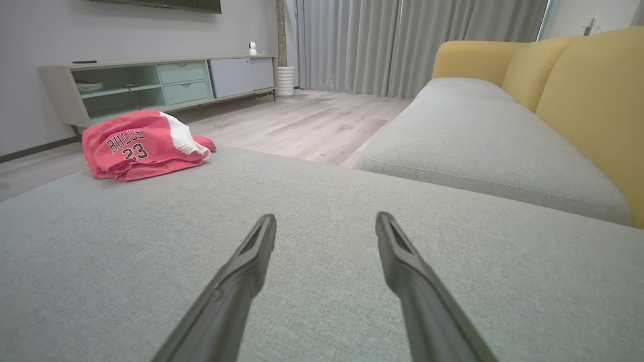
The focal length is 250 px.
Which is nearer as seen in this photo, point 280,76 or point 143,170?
point 143,170

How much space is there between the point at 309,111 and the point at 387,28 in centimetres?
174.9

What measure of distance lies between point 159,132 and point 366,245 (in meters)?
0.411

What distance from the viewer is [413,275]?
0.076 meters

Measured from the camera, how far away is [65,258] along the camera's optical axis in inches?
9.56

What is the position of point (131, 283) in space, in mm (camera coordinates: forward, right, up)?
(215, -170, -73)

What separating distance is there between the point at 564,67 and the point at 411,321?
1476 mm

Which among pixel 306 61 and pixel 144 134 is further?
pixel 306 61

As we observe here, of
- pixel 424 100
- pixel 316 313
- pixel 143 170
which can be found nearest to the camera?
pixel 316 313

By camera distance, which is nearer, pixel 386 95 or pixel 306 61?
pixel 386 95

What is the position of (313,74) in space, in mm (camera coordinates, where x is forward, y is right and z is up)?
(3906, -140, 2004)

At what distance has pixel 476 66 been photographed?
2232mm

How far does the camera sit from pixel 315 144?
172.5 cm

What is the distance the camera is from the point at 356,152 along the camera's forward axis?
5.158ft

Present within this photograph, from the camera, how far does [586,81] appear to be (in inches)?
30.29

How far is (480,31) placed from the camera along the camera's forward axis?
2785mm

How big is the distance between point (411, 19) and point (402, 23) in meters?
0.115

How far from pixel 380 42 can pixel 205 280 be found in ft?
12.764

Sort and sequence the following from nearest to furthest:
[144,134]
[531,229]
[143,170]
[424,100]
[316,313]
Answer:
1. [316,313]
2. [531,229]
3. [143,170]
4. [144,134]
5. [424,100]

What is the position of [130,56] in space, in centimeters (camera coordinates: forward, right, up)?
(190.8, -153.7, 116.0)

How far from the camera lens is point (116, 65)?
1.552m

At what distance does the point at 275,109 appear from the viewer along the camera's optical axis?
2653 mm

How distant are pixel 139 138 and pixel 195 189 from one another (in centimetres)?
18.6
